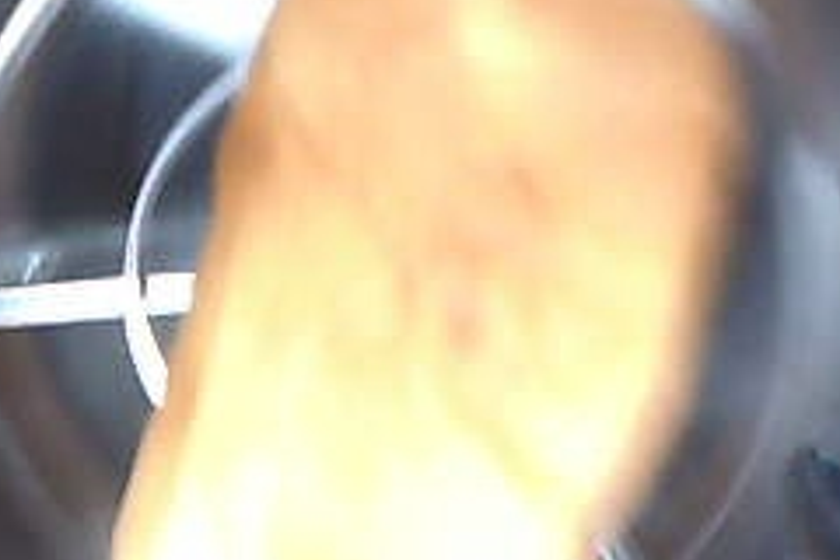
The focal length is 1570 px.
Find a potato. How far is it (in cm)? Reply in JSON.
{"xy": [484, 138], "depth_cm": 16.0}
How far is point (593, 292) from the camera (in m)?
0.155
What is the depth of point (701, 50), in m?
0.161
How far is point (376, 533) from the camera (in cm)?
16.1
